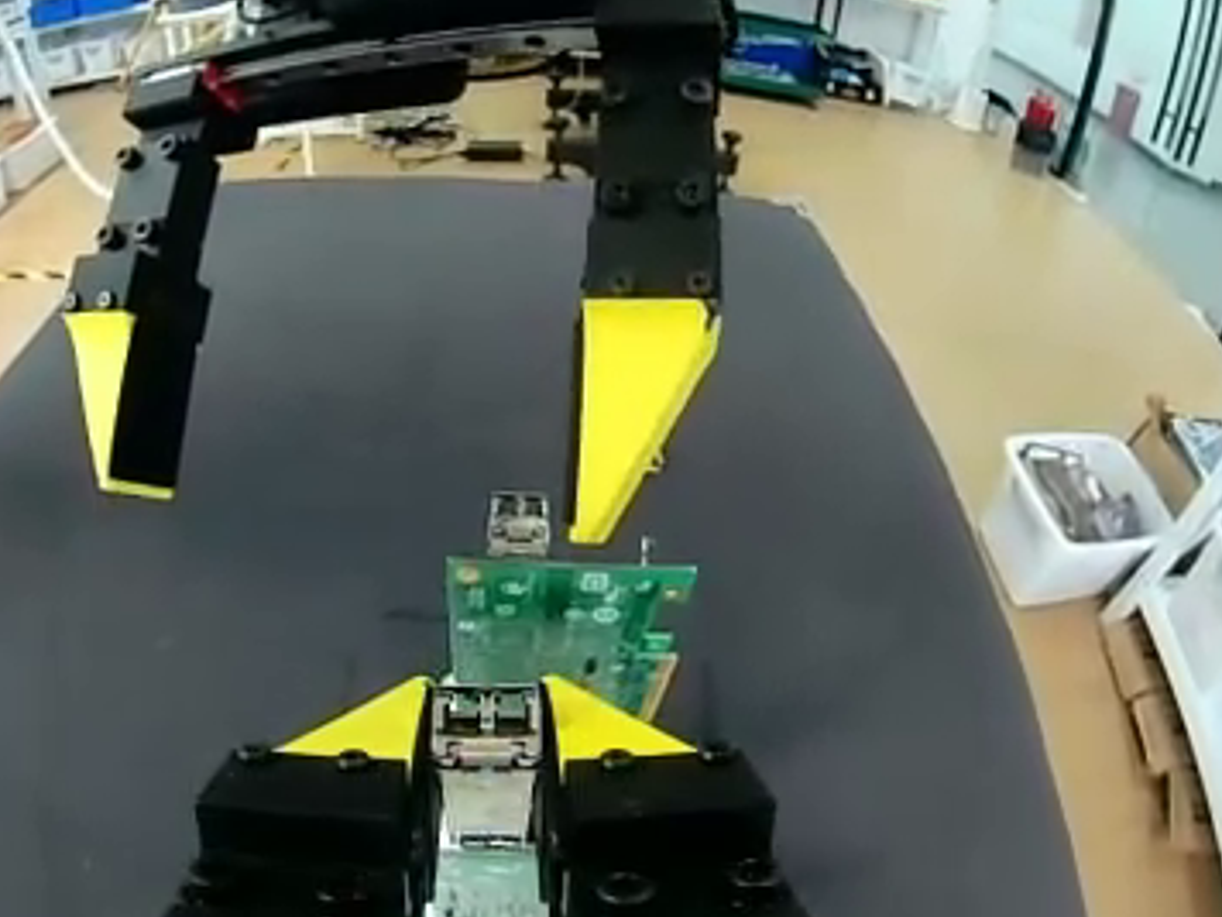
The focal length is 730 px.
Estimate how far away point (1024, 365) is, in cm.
173.7
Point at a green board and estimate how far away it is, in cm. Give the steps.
Position in the image: (533, 619)
Edge pixels: (451, 628), (670, 640)
Size in the image = √((670 - 451)² + (640 - 628)²) = 219 px
Physical size ≈ 6.4 cm
Depth = focal length · physical size / size in the image = 730 · 6.4 / 219 = 21.3 cm
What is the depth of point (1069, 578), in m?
1.097
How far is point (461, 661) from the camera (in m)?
0.214
